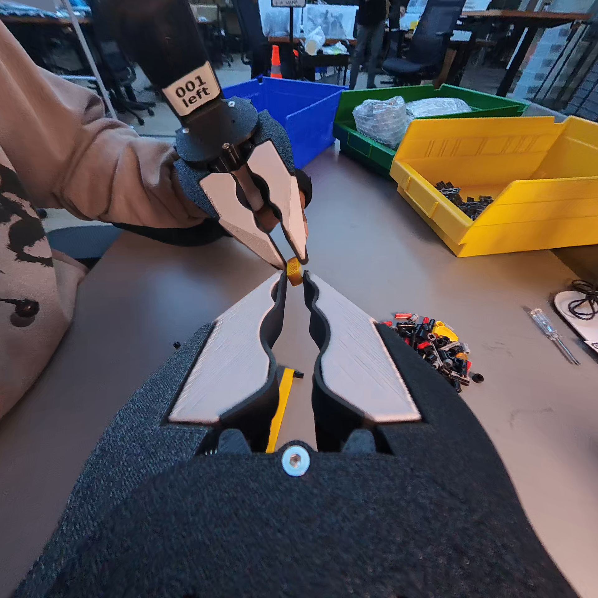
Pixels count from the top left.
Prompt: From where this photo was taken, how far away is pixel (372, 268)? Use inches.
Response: The depth is 12.0 inches.

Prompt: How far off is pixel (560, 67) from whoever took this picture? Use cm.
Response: 380.5 centimetres or so.

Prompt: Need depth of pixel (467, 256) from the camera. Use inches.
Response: About 12.5 inches from the camera.

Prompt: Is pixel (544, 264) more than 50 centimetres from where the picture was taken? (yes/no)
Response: No

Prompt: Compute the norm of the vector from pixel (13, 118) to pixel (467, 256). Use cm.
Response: Roughly 51.4 centimetres.

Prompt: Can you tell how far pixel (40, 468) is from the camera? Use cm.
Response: 16.4 centimetres, roughly.

